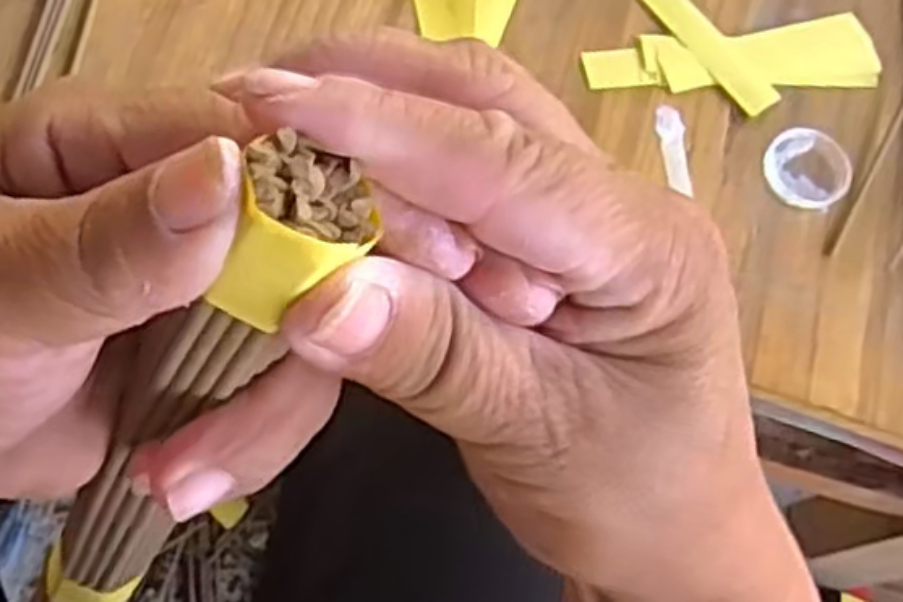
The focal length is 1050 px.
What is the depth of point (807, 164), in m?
0.477
